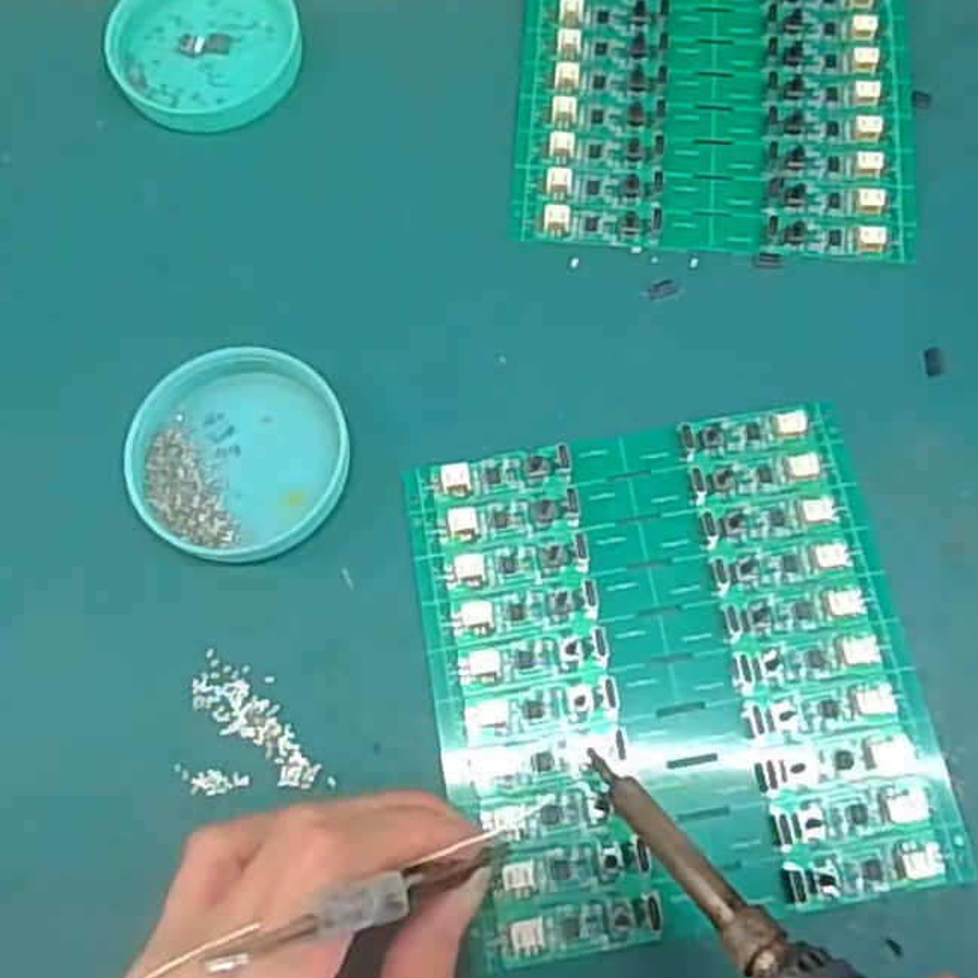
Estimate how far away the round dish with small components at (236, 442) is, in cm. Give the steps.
Edge pixels: (122, 455), (351, 455)
Physical size: about 6.9 cm
Apparent size = 351 - 122 = 229 px
Focal length: about 1020 px
Distance = focal length * physical size / apparent size = 1020 * 6.9 / 229 = 30.7 cm
